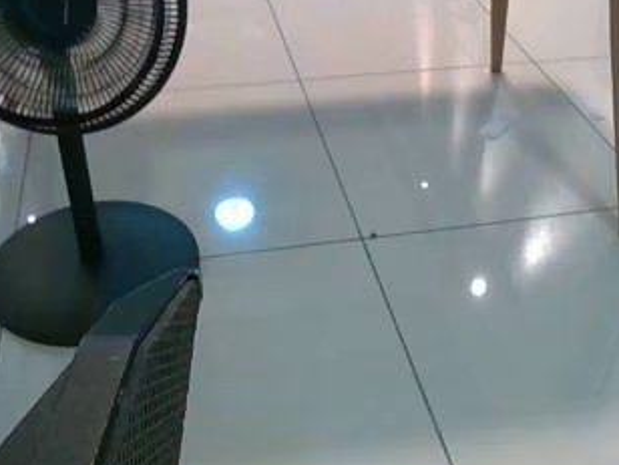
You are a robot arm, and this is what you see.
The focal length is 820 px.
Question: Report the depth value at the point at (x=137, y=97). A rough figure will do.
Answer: around 1.0 metres

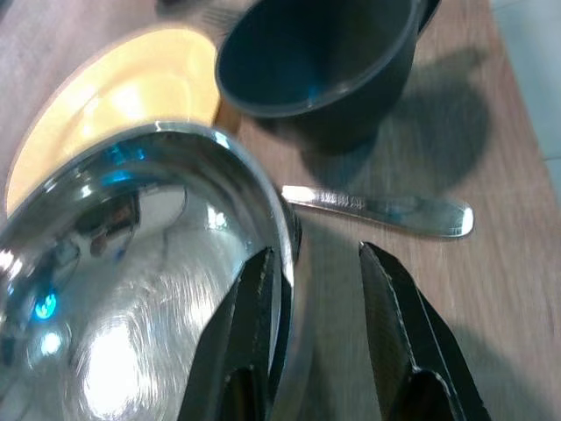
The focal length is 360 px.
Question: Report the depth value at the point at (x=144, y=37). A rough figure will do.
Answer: around 0.3 metres

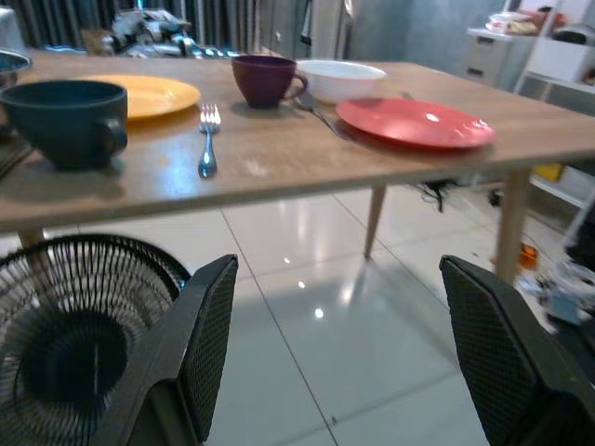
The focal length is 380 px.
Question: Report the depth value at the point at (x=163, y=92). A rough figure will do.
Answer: around 0.5 metres

